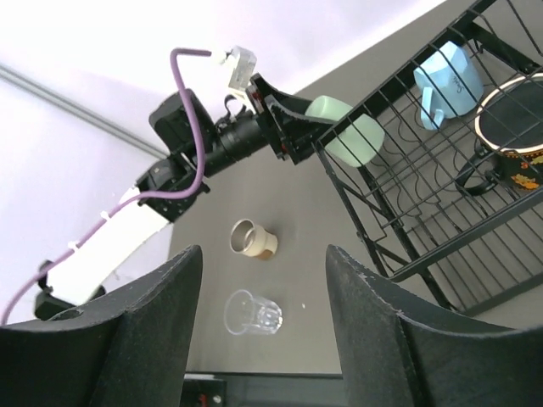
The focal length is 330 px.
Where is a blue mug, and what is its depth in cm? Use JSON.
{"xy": [461, 86], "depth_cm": 49.3}
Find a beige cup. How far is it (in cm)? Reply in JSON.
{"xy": [251, 241], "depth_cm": 71.4}
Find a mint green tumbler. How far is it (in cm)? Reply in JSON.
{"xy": [355, 146], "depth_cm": 47.5}
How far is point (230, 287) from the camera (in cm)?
81.6
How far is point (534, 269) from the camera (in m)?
0.41
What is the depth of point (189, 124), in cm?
42.0
